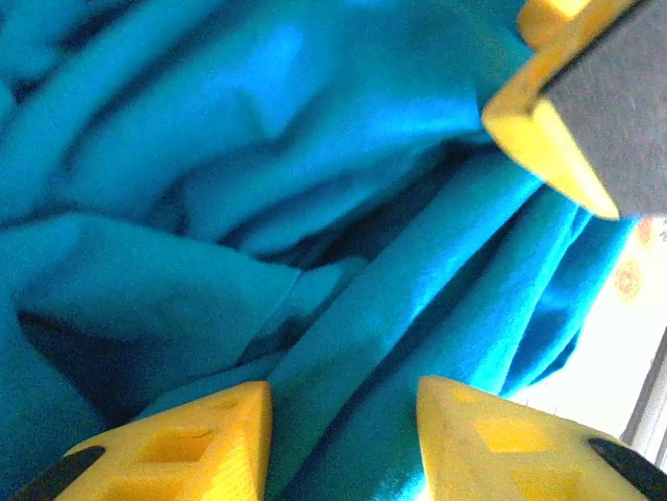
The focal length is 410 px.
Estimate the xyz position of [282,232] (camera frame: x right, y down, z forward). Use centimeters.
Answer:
(-1.5, -0.5, 11.4)

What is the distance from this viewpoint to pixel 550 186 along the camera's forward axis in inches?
4.74

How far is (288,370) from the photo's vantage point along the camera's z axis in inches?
3.71

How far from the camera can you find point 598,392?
0.233 metres

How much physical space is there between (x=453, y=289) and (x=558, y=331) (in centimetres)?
5.1

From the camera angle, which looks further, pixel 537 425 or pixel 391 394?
pixel 391 394

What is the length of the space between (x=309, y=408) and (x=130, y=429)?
36 millimetres

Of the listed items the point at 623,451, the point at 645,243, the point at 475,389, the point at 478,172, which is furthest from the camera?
the point at 645,243

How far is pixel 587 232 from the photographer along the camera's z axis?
13.9cm

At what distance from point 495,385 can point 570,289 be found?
1.99 inches

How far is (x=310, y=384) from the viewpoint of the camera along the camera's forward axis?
0.093 m

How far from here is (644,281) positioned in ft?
0.870

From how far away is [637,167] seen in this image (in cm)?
7.7

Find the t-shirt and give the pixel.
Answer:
(208, 188)

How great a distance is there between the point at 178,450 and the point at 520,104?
0.308 ft

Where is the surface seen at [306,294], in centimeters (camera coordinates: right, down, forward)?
(-0.8, 1.1, 10.6)

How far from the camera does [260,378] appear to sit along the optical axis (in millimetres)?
98

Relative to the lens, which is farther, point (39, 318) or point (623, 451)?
point (39, 318)
